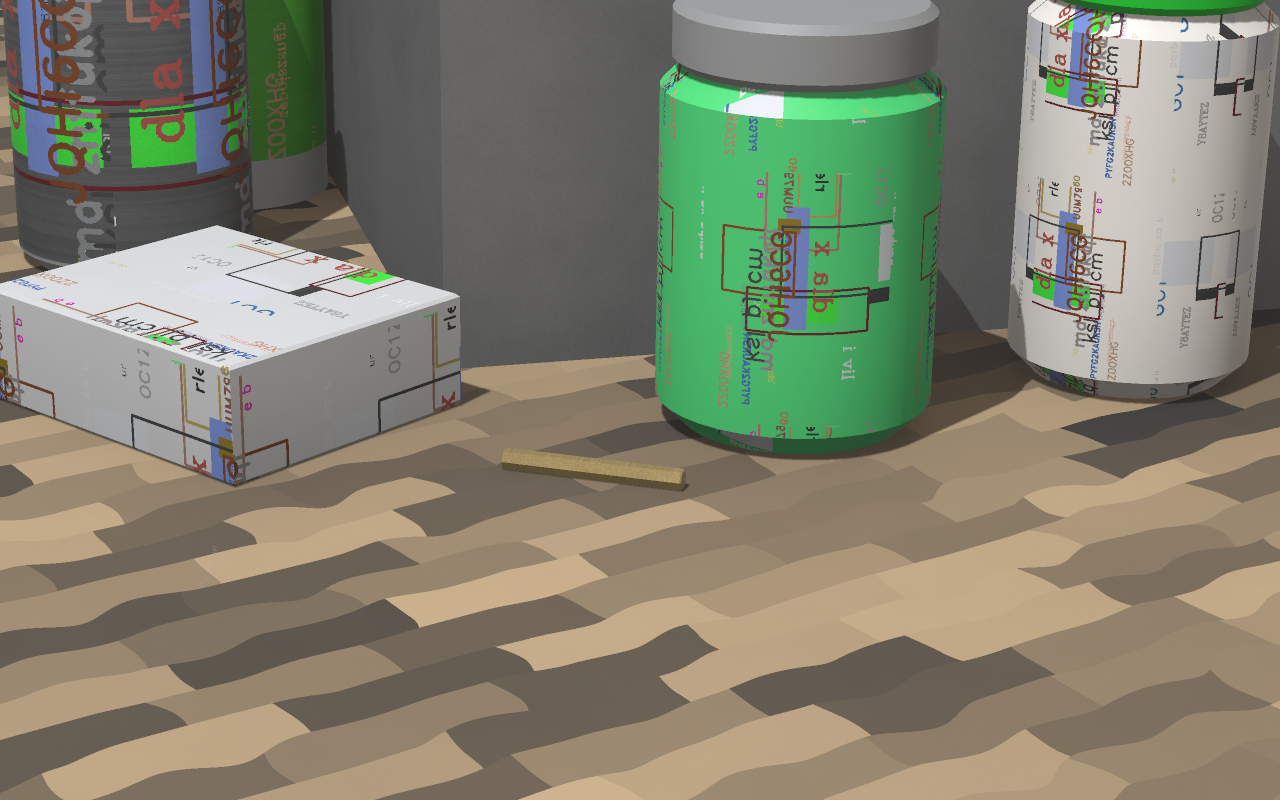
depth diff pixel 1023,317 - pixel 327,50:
-16 cm.
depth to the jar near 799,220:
59 cm.
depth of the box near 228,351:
59 cm.
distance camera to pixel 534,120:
65 cm.
